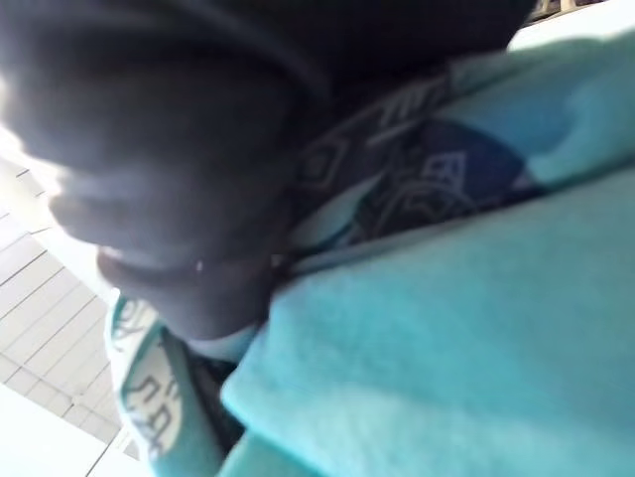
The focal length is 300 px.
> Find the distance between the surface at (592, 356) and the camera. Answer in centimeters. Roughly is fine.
5
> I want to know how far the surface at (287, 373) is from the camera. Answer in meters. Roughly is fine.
0.06
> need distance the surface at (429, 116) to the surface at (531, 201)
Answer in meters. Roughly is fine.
0.03
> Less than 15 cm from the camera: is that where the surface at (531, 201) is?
yes
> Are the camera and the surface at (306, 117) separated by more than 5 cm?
yes
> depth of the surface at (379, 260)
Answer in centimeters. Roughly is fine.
7
